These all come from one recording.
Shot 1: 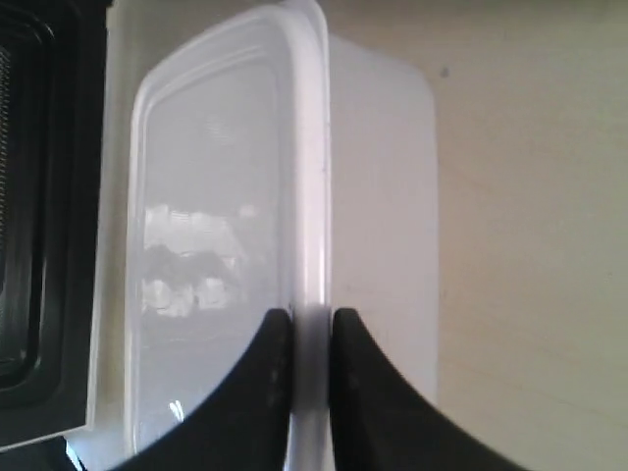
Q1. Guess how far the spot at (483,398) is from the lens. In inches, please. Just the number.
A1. 7.7

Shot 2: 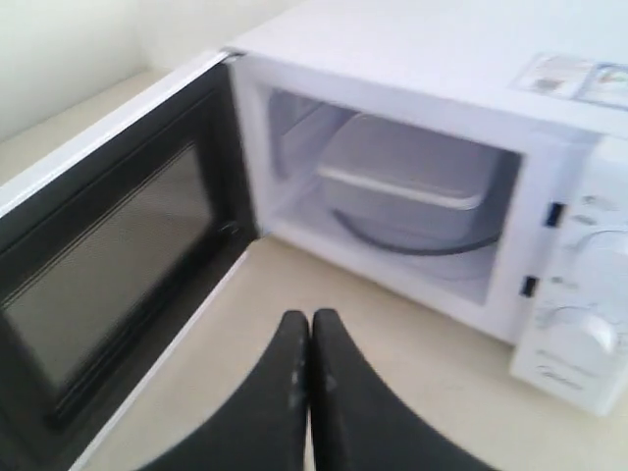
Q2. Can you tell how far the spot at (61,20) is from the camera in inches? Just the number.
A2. 37.3

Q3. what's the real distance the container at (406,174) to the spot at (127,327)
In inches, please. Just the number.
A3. 12.8

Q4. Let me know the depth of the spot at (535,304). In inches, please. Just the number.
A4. 15.1

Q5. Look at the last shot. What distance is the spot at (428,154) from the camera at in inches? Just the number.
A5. 21.6

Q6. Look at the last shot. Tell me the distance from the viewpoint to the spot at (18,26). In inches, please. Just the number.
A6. 35.1

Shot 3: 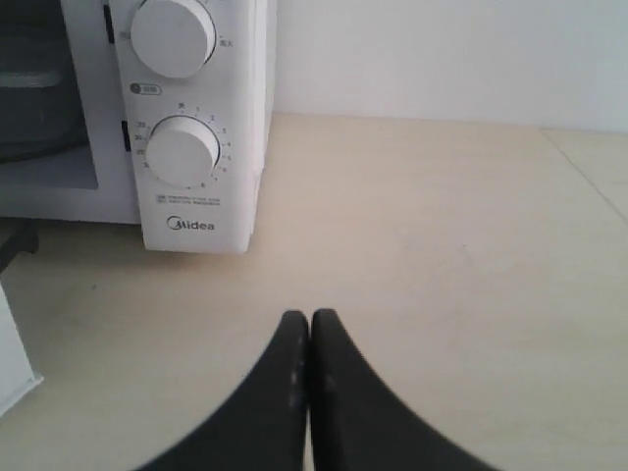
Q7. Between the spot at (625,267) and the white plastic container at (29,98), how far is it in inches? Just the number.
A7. 21.3

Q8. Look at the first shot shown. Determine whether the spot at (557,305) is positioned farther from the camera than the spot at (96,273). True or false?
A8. false

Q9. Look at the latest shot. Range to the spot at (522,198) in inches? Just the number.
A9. 20.8

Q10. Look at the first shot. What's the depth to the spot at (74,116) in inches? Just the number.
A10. 15.1

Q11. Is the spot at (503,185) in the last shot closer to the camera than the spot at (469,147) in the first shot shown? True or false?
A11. false

